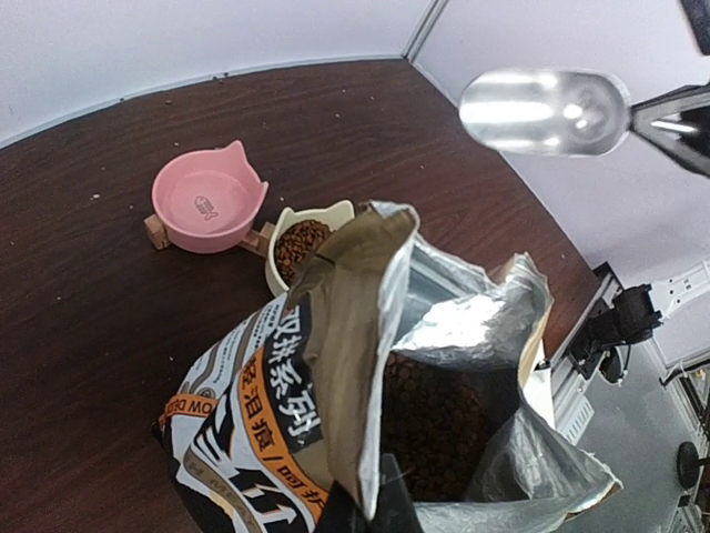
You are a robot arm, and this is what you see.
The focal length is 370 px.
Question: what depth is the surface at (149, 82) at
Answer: approx. 494 millimeters

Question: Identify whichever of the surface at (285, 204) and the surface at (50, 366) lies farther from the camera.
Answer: the surface at (285, 204)

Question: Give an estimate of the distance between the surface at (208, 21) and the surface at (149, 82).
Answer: approx. 140 millimeters

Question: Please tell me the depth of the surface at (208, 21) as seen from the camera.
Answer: approx. 473 millimeters

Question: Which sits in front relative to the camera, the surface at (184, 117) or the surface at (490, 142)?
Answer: the surface at (490, 142)

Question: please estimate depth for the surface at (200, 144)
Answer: approx. 479 millimeters

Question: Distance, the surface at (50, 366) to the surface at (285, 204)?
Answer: approx. 352 millimeters

